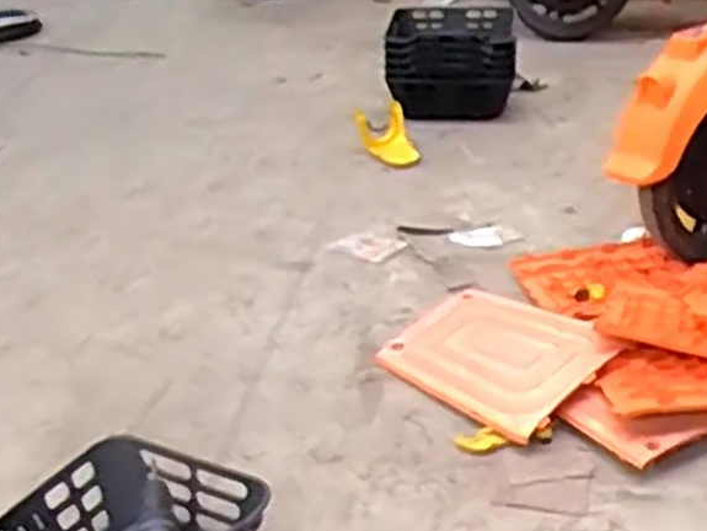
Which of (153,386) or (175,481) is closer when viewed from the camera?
(175,481)

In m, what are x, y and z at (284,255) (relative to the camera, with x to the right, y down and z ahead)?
(-0.125, -0.017, 1.847)

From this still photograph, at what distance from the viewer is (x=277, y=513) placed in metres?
1.25

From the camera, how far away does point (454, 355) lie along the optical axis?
1.46 meters

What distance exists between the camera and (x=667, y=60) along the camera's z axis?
164.4cm

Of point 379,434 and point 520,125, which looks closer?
point 379,434

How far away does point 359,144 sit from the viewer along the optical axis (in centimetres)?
231.5

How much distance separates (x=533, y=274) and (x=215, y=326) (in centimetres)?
55.6

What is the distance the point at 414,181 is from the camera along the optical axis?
6.934 ft

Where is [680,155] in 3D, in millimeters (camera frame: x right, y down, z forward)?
(531, -177, 1588)

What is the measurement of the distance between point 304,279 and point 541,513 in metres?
0.72

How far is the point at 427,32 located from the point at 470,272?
0.86 metres

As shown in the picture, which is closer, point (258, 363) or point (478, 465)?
point (478, 465)

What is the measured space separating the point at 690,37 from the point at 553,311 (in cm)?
52.3

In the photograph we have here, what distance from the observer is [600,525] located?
1.20 metres

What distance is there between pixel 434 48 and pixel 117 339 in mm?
1098

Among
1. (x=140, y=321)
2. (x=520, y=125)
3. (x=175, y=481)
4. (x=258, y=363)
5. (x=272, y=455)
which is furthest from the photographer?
(x=520, y=125)

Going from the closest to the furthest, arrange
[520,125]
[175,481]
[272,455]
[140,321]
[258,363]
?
[175,481]
[272,455]
[258,363]
[140,321]
[520,125]

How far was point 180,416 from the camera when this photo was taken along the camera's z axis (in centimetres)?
150.2

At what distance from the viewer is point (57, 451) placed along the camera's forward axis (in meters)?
1.42

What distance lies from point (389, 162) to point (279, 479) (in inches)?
41.09

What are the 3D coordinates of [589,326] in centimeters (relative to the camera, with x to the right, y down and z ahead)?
(36.0, 9.3, 147.7)

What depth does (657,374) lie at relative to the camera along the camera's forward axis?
1.35 meters
